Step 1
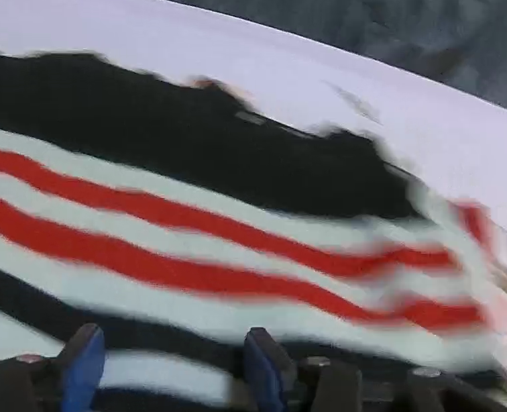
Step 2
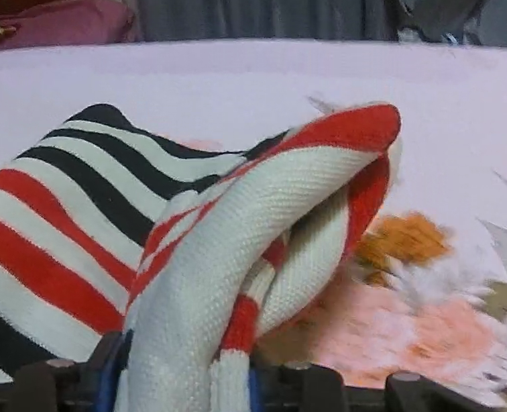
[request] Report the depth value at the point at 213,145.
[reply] 0.391 m
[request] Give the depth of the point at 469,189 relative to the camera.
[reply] 0.331 m
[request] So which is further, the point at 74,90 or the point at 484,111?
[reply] The point at 74,90
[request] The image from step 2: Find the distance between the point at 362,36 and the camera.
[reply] 1.491 m
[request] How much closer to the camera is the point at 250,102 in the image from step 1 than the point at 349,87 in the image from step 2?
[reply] 0.073 m
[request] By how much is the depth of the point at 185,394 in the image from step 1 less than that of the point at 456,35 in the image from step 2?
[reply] 1.151 m
